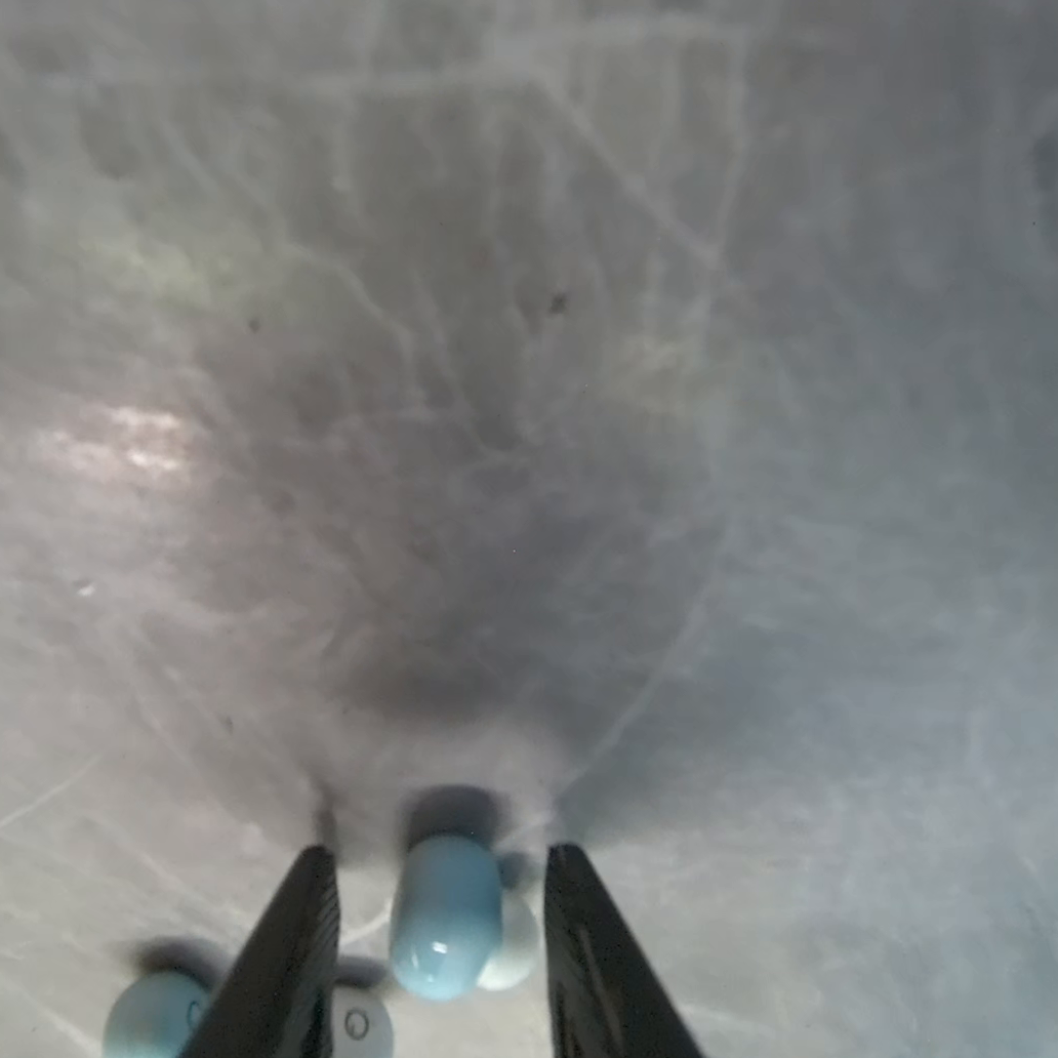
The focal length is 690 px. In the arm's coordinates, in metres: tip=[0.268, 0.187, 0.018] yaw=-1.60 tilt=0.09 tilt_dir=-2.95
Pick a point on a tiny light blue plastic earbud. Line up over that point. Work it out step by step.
Tiny light blue plastic earbud: at (444, 920)
Going straight down, the gripper lands at: (433, 880)
Gap right in the image ~ 0.001 m
Gap up in the image ~ 0.001 m
Image right, in the arm's axes = (cos(yaw), sin(yaw)) = (cos(-1.60), sin(-1.60)) = (-0.029, -1.000)
Image up, in the arm's axes = (-sin(yaw), cos(yaw)) = (1.000, -0.029)
Move = gap right * image right + gap up * image up = 0.001 * (-0.029, -1.000) + 0.001 * (1.000, -0.029) = (0.001, -0.001) m
Goal = tip + move = (0.268, 0.187) + (0.001, -0.001) = (0.269, 0.186) m
Distance to move = sqrt(0.001**2 + (-0.001)**2) = 0.001 m
Lined up before moving (within 0.02 m)? 0.001 < 0.02, so yes
